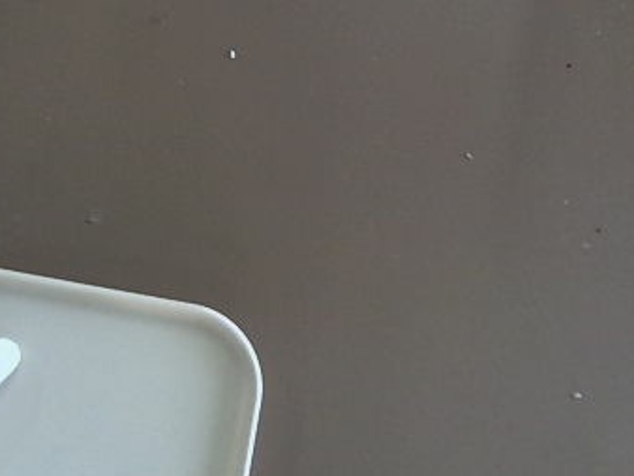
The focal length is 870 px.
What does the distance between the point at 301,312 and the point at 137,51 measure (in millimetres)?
138

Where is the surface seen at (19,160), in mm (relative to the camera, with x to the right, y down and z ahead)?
(-134, -35, 384)

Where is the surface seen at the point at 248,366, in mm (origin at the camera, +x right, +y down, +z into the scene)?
(-29, 55, 376)

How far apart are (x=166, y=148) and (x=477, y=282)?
149 mm

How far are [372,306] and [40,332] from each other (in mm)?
146

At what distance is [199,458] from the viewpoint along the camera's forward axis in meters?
0.382

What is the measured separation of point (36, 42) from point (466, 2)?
0.640 feet

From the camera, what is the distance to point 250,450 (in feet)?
1.240

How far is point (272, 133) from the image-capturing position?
1.261ft

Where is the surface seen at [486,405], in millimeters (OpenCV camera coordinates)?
(73, 72, 385)

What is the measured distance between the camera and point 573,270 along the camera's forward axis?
38.5 cm

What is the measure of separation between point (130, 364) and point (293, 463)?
0.083 meters

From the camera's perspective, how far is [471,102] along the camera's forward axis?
1.261ft

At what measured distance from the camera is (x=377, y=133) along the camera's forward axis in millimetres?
384

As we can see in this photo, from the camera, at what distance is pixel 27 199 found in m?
0.384

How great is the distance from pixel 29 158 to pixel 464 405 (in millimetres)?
221

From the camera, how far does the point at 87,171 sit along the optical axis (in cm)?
38.4

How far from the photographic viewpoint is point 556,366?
385 millimetres
